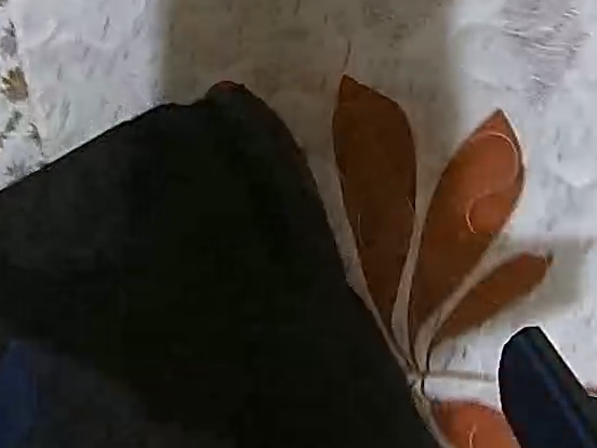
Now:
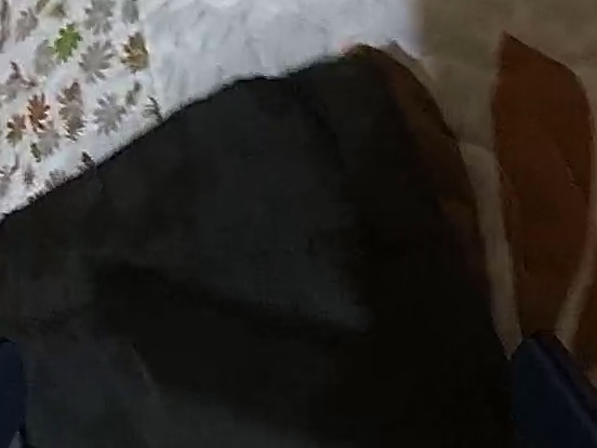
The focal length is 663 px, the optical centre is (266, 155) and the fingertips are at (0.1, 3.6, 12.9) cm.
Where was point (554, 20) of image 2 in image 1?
[383, 65]
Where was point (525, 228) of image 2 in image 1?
[364, 219]
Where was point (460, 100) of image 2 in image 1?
[306, 124]
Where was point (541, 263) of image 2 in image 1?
[378, 244]
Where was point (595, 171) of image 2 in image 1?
[416, 175]
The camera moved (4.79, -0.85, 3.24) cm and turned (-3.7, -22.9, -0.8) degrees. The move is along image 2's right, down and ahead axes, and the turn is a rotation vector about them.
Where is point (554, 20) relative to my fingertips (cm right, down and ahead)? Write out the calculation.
In image 1: (383, 65)
Lens distortion: too large to triangulate
Depth by eye ≈ 14.2 cm
Right of the camera ≈ 6.7 cm
Down from the camera ≈ -3.2 cm
From the fingertips = (right, down, depth) − fingertips = (6.7, -3.2, 14.2) − (0.1, 3.6, 12.9) = (6.6, -6.8, 1.3) cm
Would the fingertips close on that exact spot? no
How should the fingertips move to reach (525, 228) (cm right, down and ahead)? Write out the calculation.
In image 1: (364, 219)
Lens distortion: too large to triangulate
Depth by eye ≈ 14.3 cm
Right of the camera ≈ 5.9 cm
Down from the camera ≈ 1.7 cm
From the fingertips = (right, down, depth) − fingertips = (5.9, 1.7, 14.3) − (0.1, 3.6, 12.9) = (5.8, -1.9, 1.4) cm
Would the fingertips close on that exact spot? no
